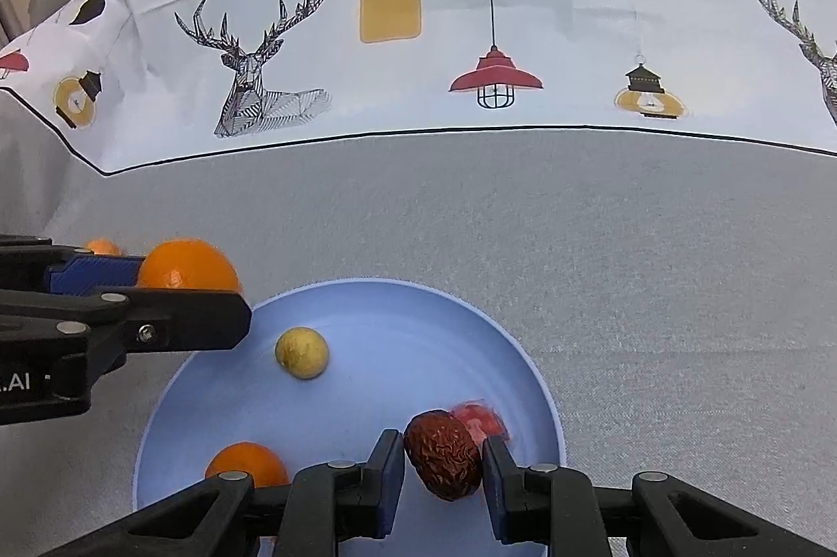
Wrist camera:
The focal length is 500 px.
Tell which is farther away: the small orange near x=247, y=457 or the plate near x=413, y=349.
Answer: the plate
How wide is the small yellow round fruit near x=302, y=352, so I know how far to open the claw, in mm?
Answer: 28 mm
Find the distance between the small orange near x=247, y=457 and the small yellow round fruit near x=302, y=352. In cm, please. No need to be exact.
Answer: 6 cm
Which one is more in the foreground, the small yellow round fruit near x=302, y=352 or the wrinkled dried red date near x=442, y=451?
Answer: the wrinkled dried red date
